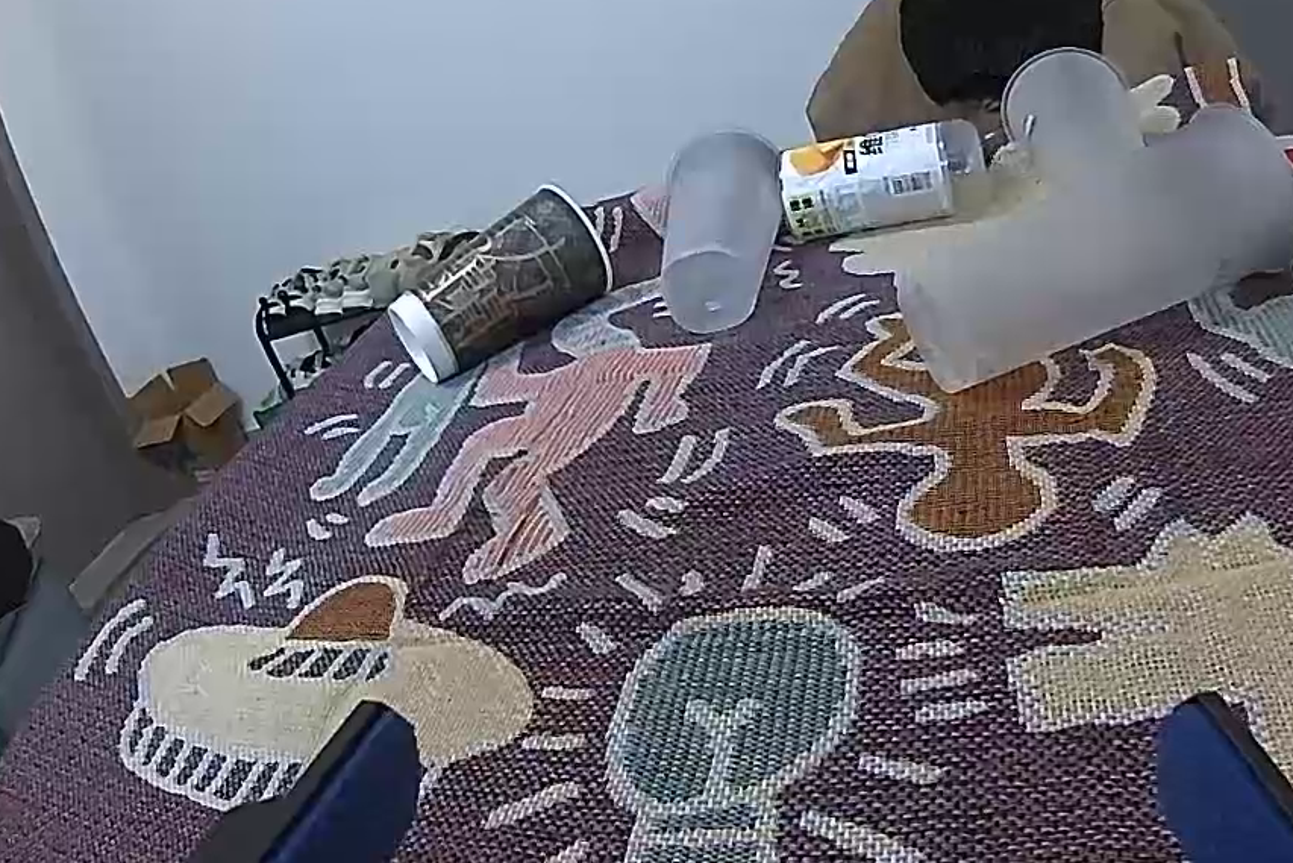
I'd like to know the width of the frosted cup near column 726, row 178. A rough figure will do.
Around 7 centimeters

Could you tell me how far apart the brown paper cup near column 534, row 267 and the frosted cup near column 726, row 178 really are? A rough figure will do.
Around 14 centimeters

